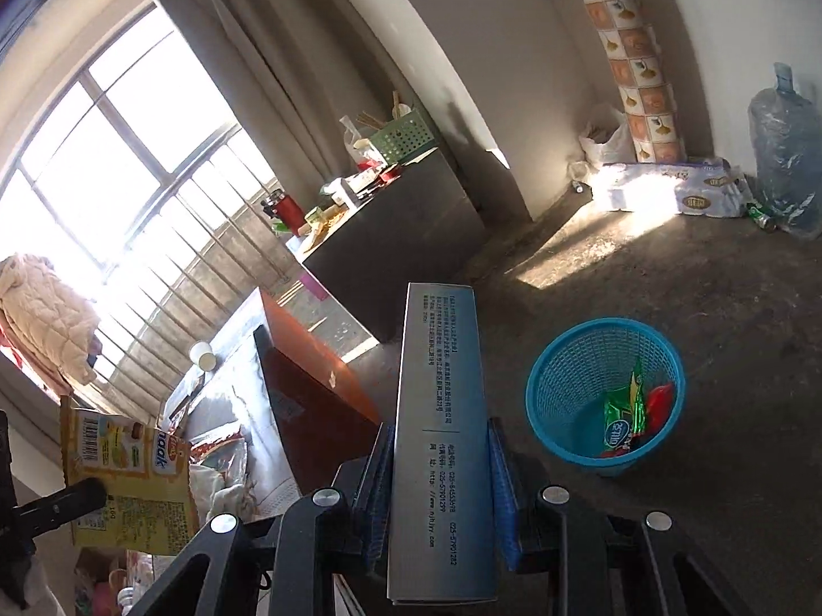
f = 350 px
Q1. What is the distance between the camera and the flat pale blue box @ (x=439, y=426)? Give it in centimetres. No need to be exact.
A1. The flat pale blue box @ (x=439, y=426) sits about 10cm away.

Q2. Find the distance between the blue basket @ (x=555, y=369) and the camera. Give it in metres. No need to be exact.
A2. Close to 0.58m.

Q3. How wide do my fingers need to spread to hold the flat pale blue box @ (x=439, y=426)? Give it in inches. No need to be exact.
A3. I'd say 1in.

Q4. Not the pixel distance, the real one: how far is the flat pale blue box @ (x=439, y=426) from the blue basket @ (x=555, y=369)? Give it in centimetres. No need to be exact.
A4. They're about 52cm apart.

